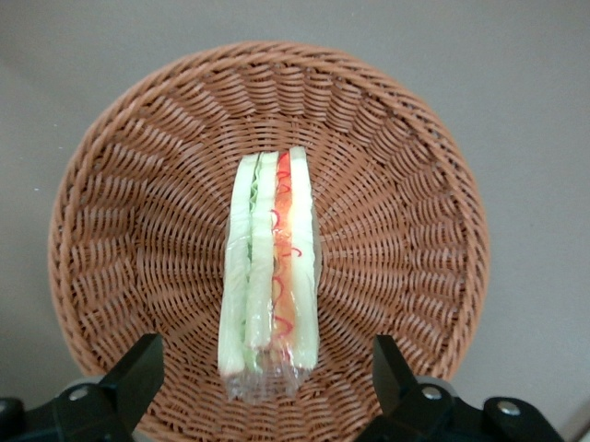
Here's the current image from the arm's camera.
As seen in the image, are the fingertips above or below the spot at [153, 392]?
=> above
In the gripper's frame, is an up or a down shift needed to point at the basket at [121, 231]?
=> up
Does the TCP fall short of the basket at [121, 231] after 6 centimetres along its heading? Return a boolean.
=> true
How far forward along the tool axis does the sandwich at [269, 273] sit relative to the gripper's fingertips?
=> 2.4 centimetres
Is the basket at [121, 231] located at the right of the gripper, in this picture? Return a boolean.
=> false
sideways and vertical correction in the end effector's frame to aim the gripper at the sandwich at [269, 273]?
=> left 0.2 centimetres and up 2.5 centimetres
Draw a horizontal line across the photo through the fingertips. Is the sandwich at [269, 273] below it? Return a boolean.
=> false
